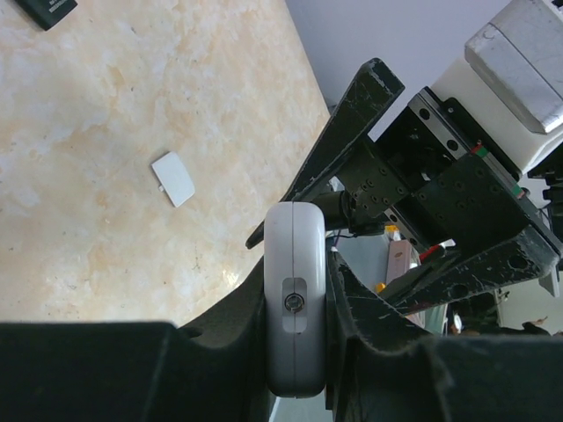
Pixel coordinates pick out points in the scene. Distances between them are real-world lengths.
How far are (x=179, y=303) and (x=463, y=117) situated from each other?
0.993 feet

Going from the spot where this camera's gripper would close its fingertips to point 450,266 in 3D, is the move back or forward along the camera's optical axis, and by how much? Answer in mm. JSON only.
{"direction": "forward", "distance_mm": 35}

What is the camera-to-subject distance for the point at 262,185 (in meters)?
0.529

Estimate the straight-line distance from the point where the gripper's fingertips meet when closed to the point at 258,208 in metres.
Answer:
0.364

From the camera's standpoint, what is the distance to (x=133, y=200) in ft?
1.130

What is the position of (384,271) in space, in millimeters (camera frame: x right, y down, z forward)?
(266, 154, 960)

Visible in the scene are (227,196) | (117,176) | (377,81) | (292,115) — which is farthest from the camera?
(292,115)

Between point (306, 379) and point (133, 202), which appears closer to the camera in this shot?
point (306, 379)

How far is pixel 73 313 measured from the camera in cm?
28.7

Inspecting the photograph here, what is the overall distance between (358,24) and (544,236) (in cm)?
64.5

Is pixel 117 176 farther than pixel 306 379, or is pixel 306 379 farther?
pixel 117 176

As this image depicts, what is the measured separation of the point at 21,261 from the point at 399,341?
0.270m

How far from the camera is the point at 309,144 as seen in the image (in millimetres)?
676

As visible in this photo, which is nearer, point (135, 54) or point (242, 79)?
point (135, 54)

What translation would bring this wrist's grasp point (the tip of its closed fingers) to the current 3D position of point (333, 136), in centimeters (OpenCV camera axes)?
(1.8, -5.7, 4.3)

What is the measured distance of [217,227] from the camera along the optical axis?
437 mm

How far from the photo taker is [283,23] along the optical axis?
645 millimetres

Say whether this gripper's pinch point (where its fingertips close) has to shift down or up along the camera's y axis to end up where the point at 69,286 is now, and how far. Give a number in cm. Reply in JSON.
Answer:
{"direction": "down", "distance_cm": 3.6}

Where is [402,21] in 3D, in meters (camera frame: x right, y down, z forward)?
(0.218, -0.342, 0.669)

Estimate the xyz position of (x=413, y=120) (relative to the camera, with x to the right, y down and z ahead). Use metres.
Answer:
(0.069, -0.048, 0.195)

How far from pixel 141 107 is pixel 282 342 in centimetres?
32.4

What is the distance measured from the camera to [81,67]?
1.035 feet

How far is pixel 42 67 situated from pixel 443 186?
0.961ft

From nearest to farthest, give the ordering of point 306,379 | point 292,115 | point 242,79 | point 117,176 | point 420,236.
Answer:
point 306,379 → point 420,236 → point 117,176 → point 242,79 → point 292,115

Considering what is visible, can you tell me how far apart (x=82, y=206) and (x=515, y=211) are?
0.963 feet

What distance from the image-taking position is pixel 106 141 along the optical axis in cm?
32.7

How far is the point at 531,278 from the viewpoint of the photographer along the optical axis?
160mm
